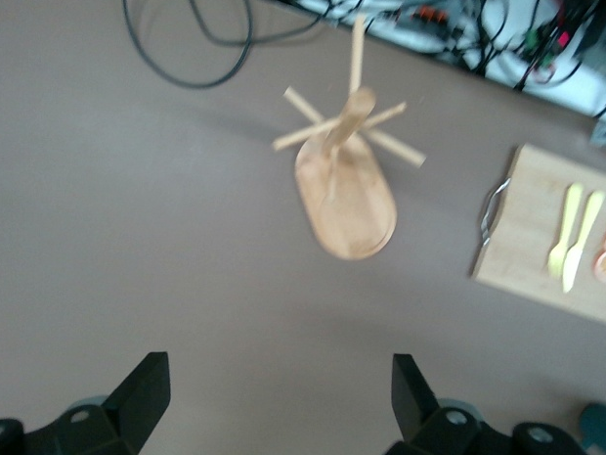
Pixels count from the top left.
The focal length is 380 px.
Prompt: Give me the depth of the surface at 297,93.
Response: Roughly 62.6 cm from the viewpoint.

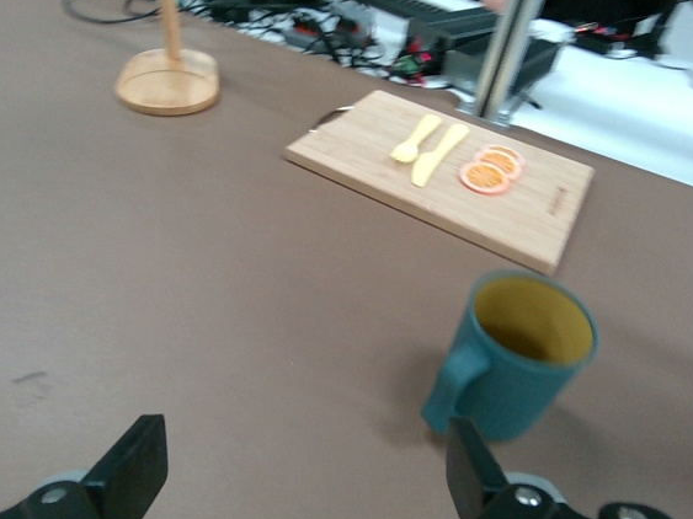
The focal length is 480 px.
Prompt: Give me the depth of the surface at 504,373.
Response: Roughly 28.8 cm from the viewpoint.

